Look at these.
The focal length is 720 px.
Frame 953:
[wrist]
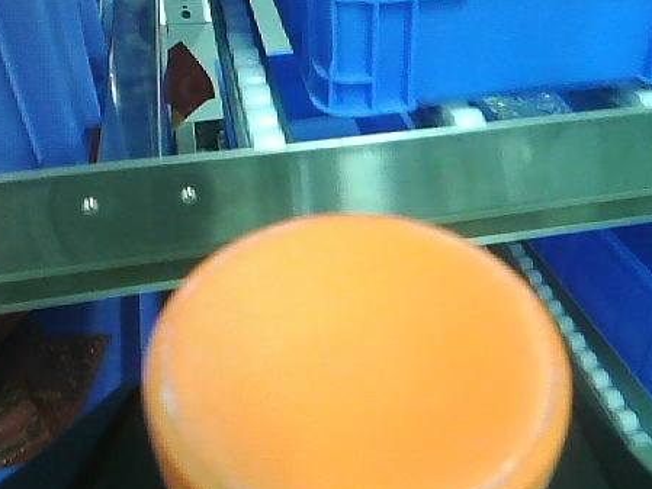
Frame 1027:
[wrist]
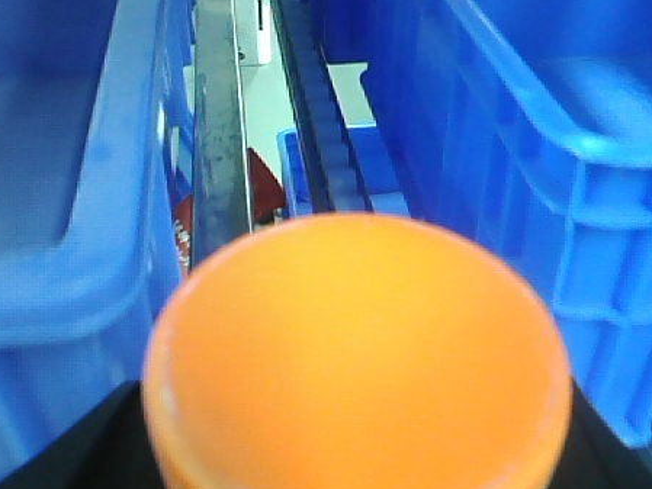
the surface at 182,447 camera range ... 7.4 cm
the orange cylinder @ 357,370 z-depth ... 7.9 cm
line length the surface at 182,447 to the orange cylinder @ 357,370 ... 2.0 cm
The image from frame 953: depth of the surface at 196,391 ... 7.9 cm
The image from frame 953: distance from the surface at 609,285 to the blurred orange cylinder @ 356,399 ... 92.2 cm
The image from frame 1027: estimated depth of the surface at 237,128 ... 50.2 cm
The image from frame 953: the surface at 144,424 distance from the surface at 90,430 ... 0.8 cm
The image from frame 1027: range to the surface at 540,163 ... 26.4 cm
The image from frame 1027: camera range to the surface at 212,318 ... 8.4 cm
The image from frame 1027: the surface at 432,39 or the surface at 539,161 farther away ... The surface at 432,39
